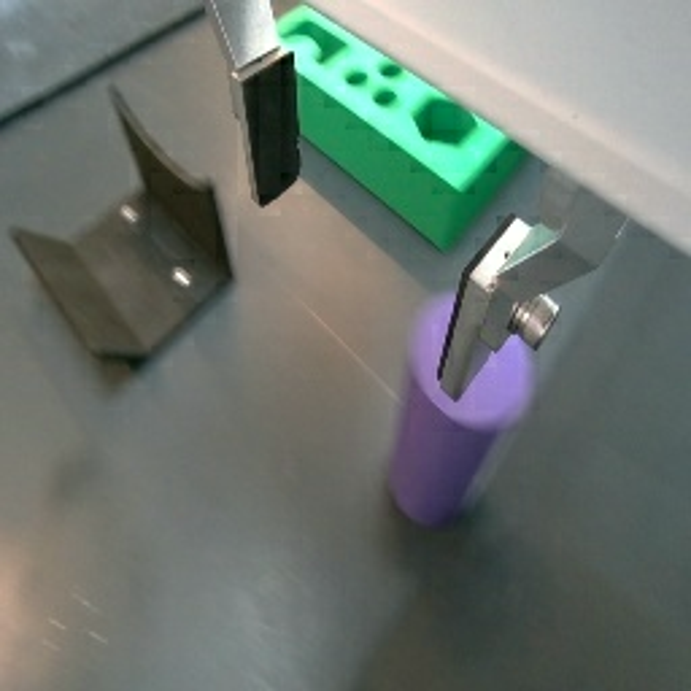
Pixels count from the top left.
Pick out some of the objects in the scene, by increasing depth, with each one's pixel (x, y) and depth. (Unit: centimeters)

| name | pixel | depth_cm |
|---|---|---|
| purple cylinder | [444, 444] | 18.1 |
| green block with holes | [430, 160] | 31.3 |
| black metal bracket | [125, 284] | 31.9 |

